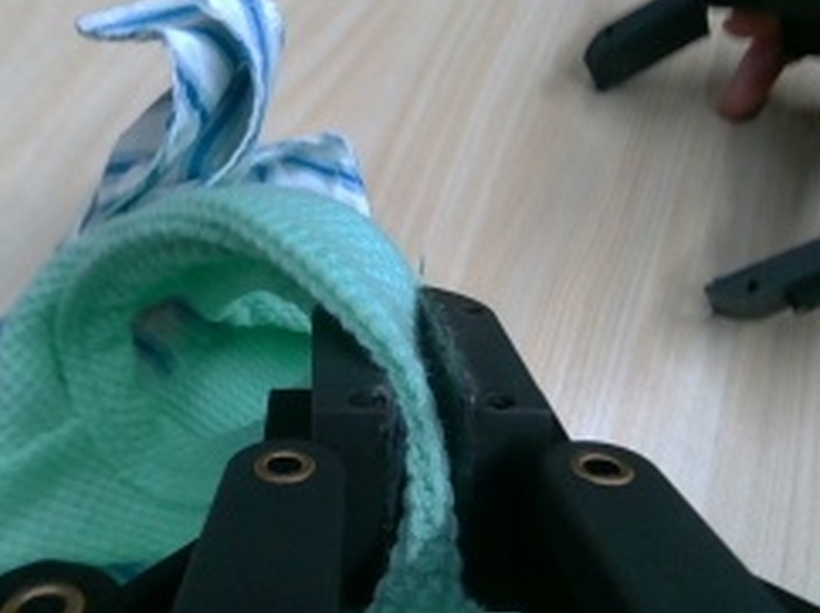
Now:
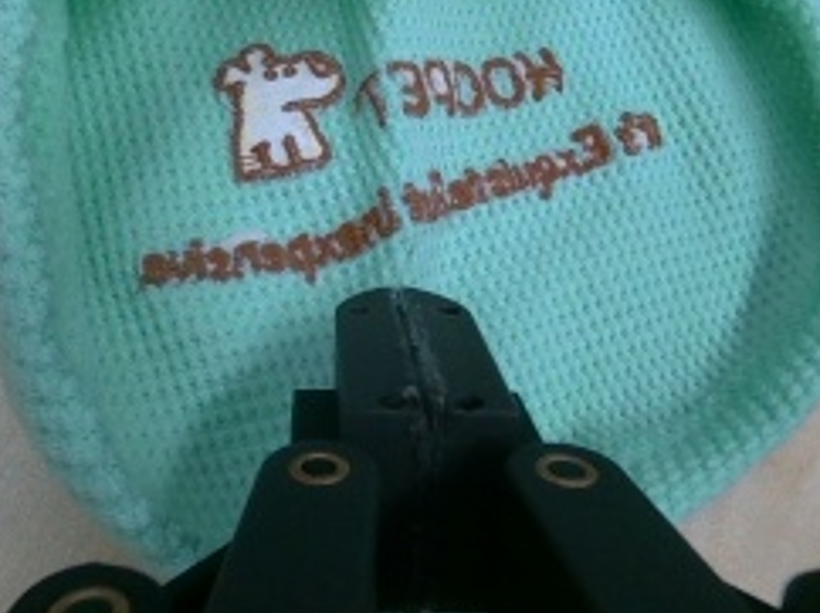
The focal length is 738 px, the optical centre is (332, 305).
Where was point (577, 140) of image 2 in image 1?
out of view
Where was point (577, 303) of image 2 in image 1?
out of view
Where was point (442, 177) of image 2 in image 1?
out of view
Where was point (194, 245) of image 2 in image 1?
out of view
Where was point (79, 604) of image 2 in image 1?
on the gripper
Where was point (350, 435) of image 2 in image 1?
on the gripper
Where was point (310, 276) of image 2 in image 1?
out of view
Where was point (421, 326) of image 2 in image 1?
on the gripper
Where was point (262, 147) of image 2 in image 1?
out of view
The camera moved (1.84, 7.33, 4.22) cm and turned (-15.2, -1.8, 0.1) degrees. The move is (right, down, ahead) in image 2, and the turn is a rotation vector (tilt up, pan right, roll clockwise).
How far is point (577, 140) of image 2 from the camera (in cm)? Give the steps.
Same point in image 1: out of view, so can't triangulate
Depth by eye ≈ 11.2 cm
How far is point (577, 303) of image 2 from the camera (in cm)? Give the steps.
Same point in image 1: out of view, so can't triangulate
Depth by eye ≈ 10.5 cm
